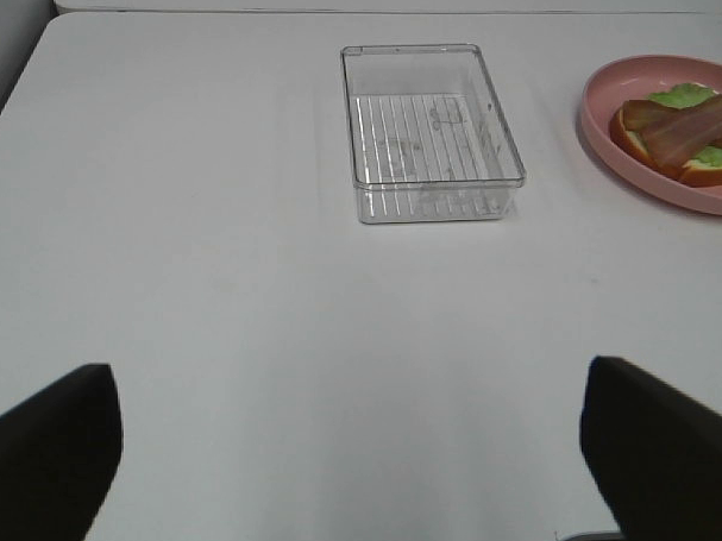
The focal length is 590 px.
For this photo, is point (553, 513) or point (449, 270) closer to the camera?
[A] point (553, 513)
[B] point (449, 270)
A
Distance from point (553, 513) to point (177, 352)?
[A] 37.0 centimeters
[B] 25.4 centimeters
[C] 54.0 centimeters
B
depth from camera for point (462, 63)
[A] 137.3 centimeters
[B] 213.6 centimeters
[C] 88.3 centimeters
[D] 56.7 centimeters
D
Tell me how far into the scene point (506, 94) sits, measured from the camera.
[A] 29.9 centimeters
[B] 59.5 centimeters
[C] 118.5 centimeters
B
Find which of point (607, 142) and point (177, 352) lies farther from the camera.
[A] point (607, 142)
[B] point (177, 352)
A
